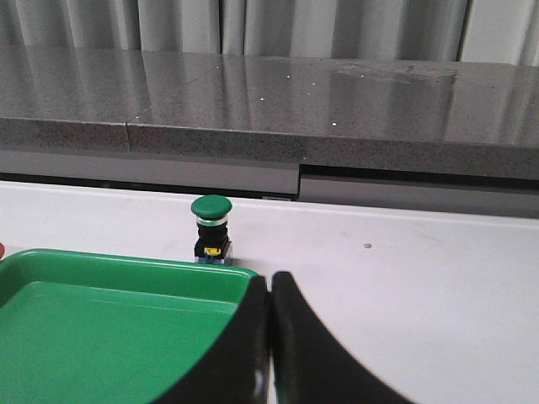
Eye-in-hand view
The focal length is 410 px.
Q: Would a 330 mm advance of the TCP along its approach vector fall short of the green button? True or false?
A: False.
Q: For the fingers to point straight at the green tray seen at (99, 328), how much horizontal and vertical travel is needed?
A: Move the gripper 144 mm left and 159 mm down.
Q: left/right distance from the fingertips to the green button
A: Estimate: 57 mm left.
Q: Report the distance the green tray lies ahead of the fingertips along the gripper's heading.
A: Still 188 mm.
